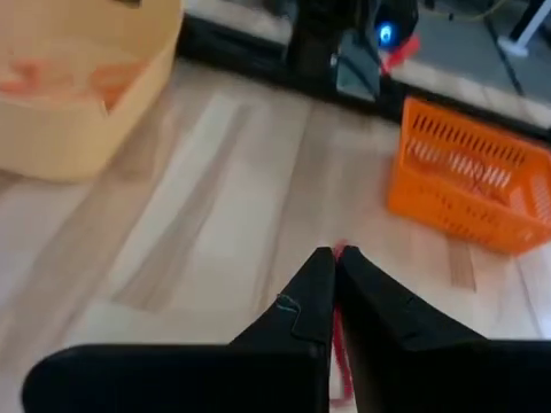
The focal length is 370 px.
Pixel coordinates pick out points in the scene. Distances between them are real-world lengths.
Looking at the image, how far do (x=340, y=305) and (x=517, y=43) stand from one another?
161.03 inches

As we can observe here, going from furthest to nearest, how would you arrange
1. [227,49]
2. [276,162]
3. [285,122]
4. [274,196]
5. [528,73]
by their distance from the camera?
[528,73] → [227,49] → [285,122] → [276,162] → [274,196]

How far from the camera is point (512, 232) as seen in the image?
0.288 m

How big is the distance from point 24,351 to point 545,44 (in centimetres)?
464.8

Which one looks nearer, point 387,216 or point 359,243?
point 359,243

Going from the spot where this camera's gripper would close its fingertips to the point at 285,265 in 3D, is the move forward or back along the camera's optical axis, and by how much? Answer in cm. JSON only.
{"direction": "forward", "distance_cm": 15.9}

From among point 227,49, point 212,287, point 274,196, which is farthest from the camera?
point 227,49

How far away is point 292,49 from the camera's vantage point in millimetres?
403

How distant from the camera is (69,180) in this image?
0.274 m

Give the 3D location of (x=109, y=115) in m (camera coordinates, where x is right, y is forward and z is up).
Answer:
(-0.108, 0.254, 0.060)

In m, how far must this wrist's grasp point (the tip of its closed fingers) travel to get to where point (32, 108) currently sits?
0.197

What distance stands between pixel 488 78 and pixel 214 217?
3.004m

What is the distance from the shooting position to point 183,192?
29.3cm

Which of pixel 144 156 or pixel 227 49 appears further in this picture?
pixel 227 49

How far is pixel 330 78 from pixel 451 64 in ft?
8.959

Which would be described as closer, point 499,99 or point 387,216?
point 387,216

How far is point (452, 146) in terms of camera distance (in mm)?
363

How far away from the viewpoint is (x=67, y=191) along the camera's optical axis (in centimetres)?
27.4

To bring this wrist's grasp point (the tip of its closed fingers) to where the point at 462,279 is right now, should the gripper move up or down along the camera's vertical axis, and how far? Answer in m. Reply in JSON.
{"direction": "down", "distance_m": 0.041}

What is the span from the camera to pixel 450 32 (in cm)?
311.9

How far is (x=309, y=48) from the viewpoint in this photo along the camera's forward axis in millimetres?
387

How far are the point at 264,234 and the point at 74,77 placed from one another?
0.232 meters

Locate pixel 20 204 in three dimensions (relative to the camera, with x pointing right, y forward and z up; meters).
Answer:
(-0.168, 0.260, 0.001)

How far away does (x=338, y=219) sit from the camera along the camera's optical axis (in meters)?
0.306

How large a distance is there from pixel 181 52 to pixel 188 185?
0.629 ft

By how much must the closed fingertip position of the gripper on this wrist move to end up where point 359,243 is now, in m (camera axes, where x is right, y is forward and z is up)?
(0.048, 0.185, -0.012)

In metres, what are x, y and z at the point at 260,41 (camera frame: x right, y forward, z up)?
(-0.017, 0.440, 0.193)
